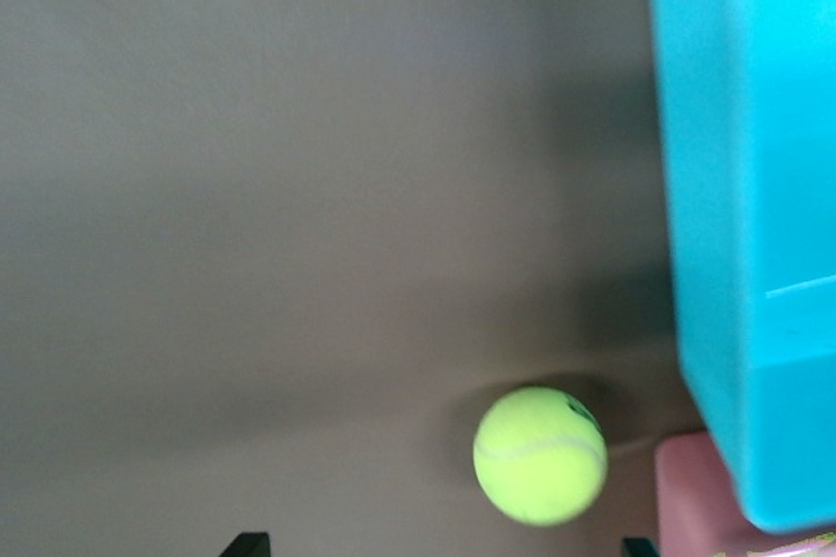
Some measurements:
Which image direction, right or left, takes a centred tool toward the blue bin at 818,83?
right
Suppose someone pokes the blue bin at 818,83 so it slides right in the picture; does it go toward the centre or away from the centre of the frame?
away from the centre
